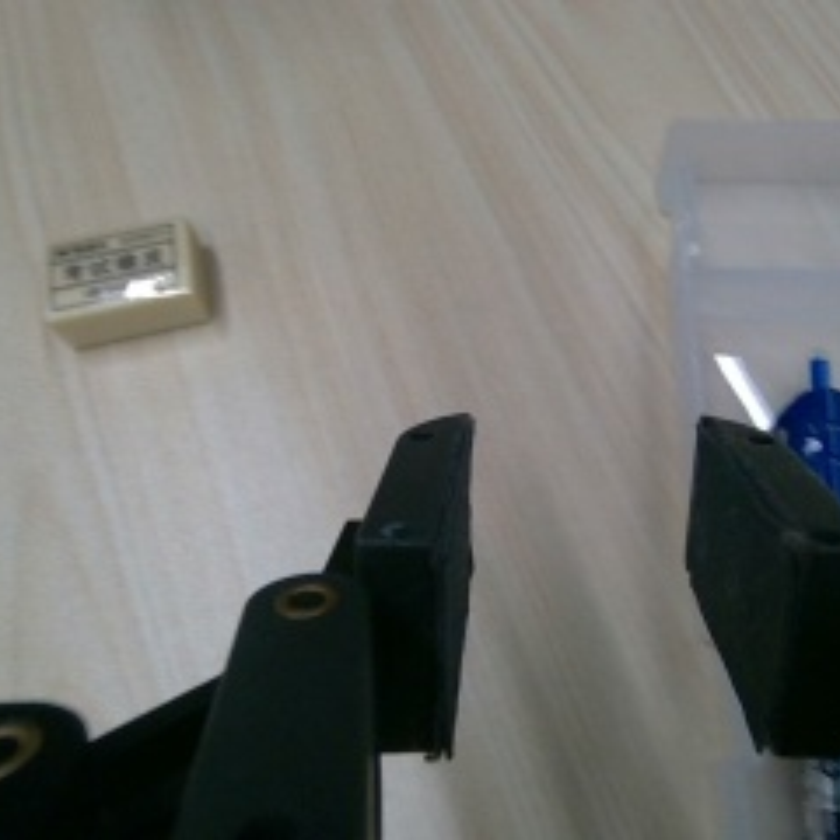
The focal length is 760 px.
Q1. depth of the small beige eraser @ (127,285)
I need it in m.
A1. Approx. 0.166 meters.

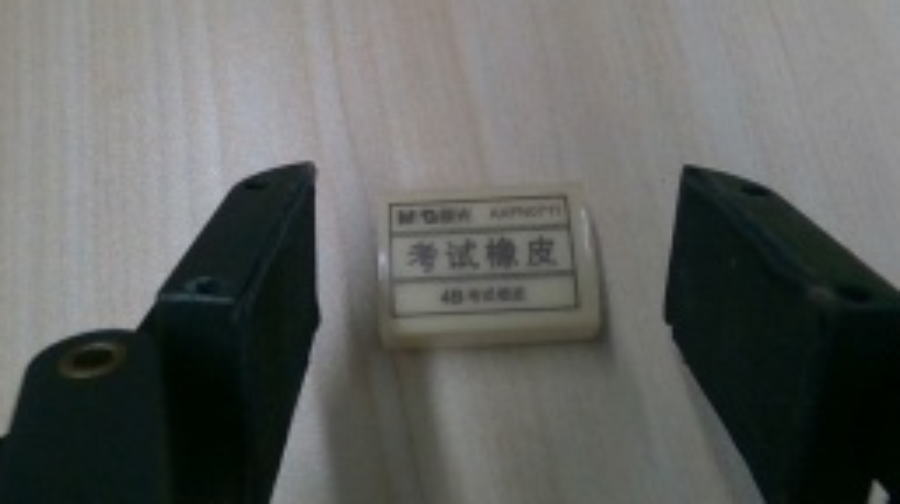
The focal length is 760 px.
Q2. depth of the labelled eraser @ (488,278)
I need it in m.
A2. Approx. 0.112 meters.

